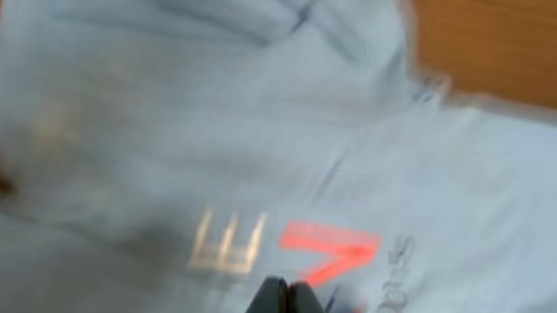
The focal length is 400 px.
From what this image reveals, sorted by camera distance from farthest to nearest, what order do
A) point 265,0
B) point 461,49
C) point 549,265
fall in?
point 549,265, point 461,49, point 265,0

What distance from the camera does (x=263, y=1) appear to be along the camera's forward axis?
0.198 metres

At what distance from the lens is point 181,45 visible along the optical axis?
0.188m

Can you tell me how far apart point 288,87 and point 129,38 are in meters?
0.079

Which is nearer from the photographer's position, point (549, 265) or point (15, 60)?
point (15, 60)

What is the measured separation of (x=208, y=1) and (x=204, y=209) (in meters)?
0.100

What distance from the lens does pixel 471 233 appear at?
0.241 m

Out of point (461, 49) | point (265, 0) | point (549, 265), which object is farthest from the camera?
point (549, 265)

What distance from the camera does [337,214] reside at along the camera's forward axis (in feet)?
0.701

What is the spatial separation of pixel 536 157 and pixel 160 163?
0.237 meters

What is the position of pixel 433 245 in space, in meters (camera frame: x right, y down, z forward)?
(0.093, 0.053, 0.233)

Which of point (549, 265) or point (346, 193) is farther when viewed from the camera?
point (549, 265)

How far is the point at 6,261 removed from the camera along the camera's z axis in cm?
16.9

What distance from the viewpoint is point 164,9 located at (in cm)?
18.5

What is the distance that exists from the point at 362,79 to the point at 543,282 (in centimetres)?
19.0

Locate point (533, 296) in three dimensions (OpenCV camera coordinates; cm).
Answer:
(17.2, 9.4, 25.8)

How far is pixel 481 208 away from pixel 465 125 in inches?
2.09

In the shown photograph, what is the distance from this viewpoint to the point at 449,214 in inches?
9.28

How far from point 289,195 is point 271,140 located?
0.100 feet

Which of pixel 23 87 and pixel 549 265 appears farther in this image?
pixel 549 265

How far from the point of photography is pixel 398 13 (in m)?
0.221

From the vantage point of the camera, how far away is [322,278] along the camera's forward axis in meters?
0.212

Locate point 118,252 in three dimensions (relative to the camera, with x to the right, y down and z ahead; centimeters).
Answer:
(-7.3, 4.4, 18.2)
